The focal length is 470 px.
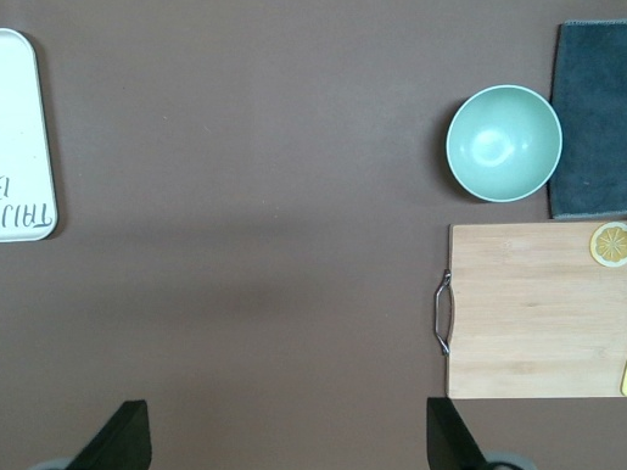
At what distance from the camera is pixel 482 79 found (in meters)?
0.574

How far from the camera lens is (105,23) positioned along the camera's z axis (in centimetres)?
58.0

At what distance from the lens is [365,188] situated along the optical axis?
59.9 centimetres

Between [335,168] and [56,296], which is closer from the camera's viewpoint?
[335,168]

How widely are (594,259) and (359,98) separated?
1.189 ft

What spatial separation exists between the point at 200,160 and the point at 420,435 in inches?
18.68

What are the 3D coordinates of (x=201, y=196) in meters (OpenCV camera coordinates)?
(-0.144, -0.049, 0.608)

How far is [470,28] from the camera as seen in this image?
56.5cm

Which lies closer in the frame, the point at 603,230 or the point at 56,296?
the point at 603,230

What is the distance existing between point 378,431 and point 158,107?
51.9cm

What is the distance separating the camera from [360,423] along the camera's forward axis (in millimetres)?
647

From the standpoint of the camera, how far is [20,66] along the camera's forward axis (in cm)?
59.0

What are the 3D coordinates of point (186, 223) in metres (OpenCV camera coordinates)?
(-0.164, -0.015, 0.614)

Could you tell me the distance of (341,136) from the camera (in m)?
0.591

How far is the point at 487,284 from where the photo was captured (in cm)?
60.1

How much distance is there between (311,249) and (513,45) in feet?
1.160

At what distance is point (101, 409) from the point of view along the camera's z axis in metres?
0.659

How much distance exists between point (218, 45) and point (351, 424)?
0.527m

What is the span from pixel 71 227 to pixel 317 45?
39.4cm

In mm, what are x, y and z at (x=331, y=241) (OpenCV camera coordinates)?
(24, 9, 611)
